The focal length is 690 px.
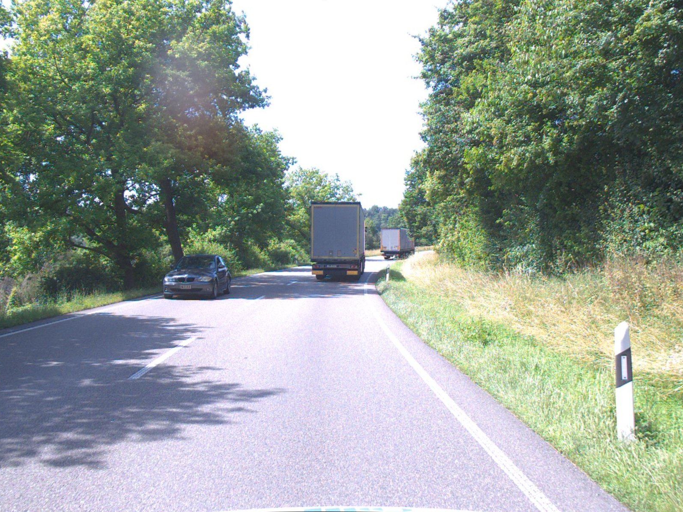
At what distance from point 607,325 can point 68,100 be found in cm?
2243

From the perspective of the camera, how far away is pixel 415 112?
28.4 metres

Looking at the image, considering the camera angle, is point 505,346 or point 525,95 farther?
point 525,95

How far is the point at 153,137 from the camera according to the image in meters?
26.3

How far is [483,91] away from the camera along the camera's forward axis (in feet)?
61.5

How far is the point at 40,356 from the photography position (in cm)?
1014

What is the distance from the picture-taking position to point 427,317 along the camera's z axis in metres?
15.2

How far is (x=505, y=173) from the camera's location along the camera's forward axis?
65.1 ft

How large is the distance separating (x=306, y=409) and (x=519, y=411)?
2126 mm

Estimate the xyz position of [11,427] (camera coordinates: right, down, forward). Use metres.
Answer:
(-2.91, 1.44, 6.01)

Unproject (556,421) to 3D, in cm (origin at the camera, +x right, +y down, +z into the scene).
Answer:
(193, 142, 626)

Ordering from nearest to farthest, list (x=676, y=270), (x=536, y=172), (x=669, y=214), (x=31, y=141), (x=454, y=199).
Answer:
(x=676, y=270), (x=669, y=214), (x=536, y=172), (x=31, y=141), (x=454, y=199)

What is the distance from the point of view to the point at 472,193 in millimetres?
31986

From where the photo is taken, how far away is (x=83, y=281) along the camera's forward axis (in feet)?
83.1

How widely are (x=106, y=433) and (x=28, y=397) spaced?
6.92ft

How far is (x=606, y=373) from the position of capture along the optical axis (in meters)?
8.33

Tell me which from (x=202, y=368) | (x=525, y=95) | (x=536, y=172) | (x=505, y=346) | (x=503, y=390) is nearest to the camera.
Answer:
(x=503, y=390)

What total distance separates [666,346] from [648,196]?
4883 millimetres

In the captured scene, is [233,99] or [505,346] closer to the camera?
[505,346]

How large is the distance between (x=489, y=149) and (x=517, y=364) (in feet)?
43.2

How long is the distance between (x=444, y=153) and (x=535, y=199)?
4903 millimetres

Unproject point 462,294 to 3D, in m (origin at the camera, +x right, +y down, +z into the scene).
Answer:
(3.68, 1.11, 21.04)

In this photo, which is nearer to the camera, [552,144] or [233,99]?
[552,144]
